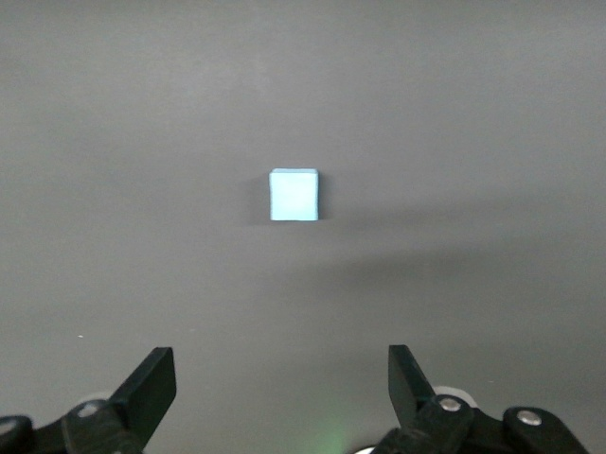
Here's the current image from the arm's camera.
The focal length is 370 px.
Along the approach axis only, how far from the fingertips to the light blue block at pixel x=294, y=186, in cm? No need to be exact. Something like 30 cm.
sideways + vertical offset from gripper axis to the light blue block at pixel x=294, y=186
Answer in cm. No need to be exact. Shift 1 cm left and 9 cm up.
